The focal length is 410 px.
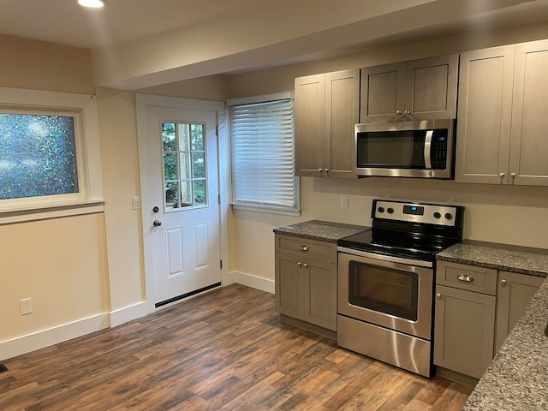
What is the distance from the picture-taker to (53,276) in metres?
3.37

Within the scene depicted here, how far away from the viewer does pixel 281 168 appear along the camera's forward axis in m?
4.21

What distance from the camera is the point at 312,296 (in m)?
3.41

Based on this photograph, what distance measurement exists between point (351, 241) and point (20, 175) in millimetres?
2627

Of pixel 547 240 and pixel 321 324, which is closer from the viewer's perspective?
pixel 547 240

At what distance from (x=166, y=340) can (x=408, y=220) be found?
7.40 feet

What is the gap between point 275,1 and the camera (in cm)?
220

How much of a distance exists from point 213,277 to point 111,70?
2.45 metres

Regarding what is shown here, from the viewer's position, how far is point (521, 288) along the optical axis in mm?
2377

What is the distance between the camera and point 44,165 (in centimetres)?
332

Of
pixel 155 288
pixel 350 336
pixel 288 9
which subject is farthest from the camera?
pixel 155 288

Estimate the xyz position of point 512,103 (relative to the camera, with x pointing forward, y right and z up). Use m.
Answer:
(2.56, 1.50, 0.64)

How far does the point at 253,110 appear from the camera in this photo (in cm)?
436

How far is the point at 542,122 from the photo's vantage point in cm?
247

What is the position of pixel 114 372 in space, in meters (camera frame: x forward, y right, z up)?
(2.96, -1.16, -1.21)

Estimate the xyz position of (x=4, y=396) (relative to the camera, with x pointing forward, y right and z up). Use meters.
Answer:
(2.69, -1.77, -1.26)

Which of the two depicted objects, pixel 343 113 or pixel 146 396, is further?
pixel 343 113

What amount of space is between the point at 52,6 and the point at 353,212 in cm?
272

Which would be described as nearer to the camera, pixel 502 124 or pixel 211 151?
pixel 502 124

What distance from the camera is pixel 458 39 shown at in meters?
2.97

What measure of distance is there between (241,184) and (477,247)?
2.58 meters

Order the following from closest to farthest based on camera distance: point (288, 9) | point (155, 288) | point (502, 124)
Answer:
point (288, 9)
point (502, 124)
point (155, 288)

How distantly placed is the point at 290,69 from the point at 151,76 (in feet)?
4.82
